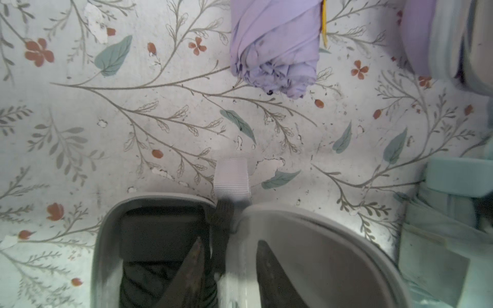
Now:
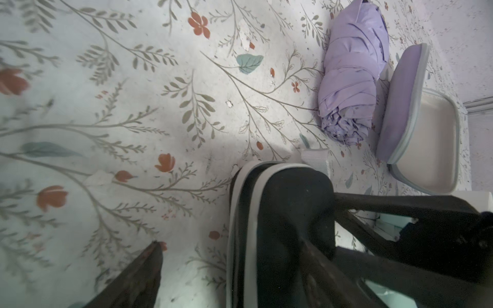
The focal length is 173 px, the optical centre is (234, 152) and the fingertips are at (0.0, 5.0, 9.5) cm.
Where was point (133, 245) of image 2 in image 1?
[52, 285]
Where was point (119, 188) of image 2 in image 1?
[25, 245]
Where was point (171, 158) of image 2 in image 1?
[58, 206]
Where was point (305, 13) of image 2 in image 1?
out of view
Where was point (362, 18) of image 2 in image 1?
out of view
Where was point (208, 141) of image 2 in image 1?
[91, 175]
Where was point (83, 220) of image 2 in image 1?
[9, 274]
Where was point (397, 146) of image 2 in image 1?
[430, 47]
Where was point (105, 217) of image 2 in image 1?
[23, 269]
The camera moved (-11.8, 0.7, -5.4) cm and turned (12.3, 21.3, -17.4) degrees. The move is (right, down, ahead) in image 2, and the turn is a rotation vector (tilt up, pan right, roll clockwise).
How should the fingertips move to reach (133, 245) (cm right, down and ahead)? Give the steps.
Match in image 1: (52, 285)
Lens distortion: small
Without the rotation = (52, 285) rotated by (-12.3, -21.3, 17.4) degrees = (-473, 395)
Parallax in x = -473 − 133 = -606 px
Pixels from centre = -473 − 234 = -707 px
Depth = (focal length × move right − pixels from centre × move ahead) ÷ parallax = (173 × (-11.8) − (-707) × (-5.4)) ÷ (-606) = (-2041.4 − 3817.8) ÷ (-606) = -5859.2 ÷ (-606) = 9.7 cm
Right of the camera ≈ -5.7 cm
Down from the camera ≈ 4.9 cm
Offset = (right, down, depth) − fingertips = (-5.7, 4.9, 9.7) − (0.0, 5.0, 9.5) = (-5.7, -0.1, 0.2) cm
Between the fingers? no
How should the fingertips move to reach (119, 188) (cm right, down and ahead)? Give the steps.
Match in image 1: (25, 245)
Lens distortion: small
Without the rotation = (25, 245) rotated by (-12.3, -21.3, 17.4) degrees = (-492, 268)
Parallax in x = -492 − 119 = -611 px
Pixels from centre = -492 − 234 = -726 px
Depth = (focal length × move right − pixels from centre × move ahead) ÷ parallax = (173 × (-11.8) − (-726) × (-5.4)) ÷ (-611) = (-2041.4 − 3920.4) ÷ (-611) = -5961.8 ÷ (-611) = 9.8 cm
Right of the camera = (x − centre x) × depth ÷ focal length = (119 − 234) × 9.8 ÷ 173 = -6.5 cm
Down from the camera = (y − centre y) × depth ÷ focal length = (188 − 152) × 9.8 ÷ 173 = 2.0 cm
Offset = (right, down, depth) − fingertips = (-6.5, 2.0, 9.8) − (0.0, 5.0, 9.5) = (-6.5, -3.0, 0.3) cm
Between the fingers? no
